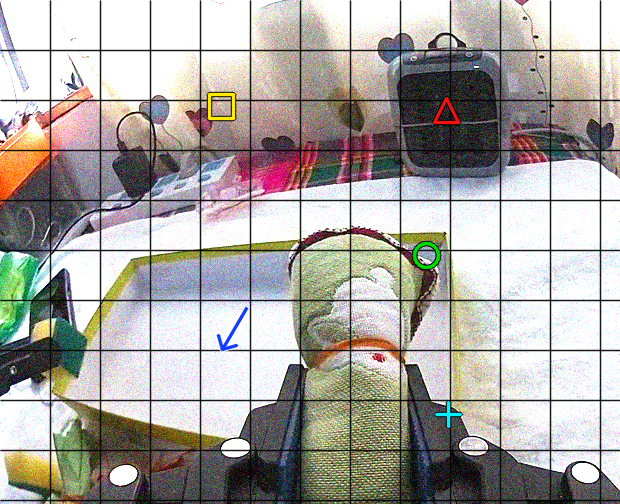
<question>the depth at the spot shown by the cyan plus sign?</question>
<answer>Approx. 8.4 cm.</answer>
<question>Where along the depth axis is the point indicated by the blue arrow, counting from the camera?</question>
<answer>Approx. 25.3 cm.</answer>
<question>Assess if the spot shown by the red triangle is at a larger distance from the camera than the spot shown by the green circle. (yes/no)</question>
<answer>Yes.</answer>
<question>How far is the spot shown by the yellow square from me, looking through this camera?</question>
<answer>Approx. 49.2 cm.</answer>
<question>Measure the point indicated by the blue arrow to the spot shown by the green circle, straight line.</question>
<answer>Approx. 15.6 cm.</answer>
